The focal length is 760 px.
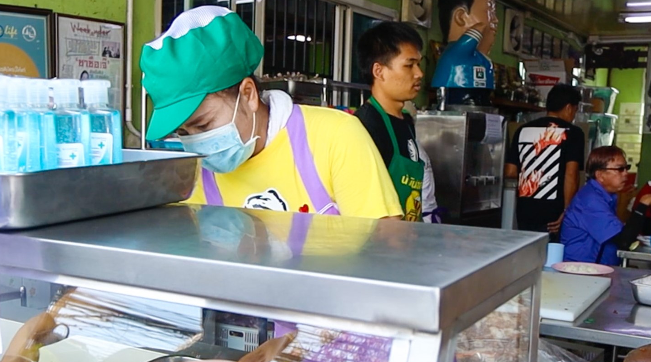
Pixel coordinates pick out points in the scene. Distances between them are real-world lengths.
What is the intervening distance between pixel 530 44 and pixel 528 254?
966cm

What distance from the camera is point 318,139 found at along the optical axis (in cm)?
220

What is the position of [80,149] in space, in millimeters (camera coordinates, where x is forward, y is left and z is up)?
(1138, 369, 47)

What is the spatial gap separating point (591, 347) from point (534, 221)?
11.2 feet

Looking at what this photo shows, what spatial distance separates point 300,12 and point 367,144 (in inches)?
142

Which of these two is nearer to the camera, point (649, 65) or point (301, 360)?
point (301, 360)

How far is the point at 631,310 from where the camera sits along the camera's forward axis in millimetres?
2861

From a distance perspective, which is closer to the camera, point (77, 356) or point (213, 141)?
point (77, 356)

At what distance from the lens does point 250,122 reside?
6.99 feet

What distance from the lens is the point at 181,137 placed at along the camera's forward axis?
6.89ft

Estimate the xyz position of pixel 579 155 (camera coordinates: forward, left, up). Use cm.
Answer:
(628, -208, 21)

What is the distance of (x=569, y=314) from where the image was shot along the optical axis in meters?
2.57

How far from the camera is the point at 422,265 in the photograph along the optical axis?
83cm

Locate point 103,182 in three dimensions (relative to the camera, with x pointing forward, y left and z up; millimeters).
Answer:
(1147, 338, -3)

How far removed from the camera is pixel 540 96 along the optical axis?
989 cm

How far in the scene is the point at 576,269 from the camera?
11.1 feet

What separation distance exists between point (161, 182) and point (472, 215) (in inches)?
227

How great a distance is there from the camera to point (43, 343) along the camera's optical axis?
1.55m

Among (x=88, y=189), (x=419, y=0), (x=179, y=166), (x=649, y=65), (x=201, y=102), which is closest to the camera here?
(x=88, y=189)

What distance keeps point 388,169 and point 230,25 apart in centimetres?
162

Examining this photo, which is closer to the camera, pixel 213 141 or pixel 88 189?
pixel 88 189

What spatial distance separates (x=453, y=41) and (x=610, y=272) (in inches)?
173

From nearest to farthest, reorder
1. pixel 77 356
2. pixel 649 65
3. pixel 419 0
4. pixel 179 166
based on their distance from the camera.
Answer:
pixel 179 166
pixel 77 356
pixel 419 0
pixel 649 65
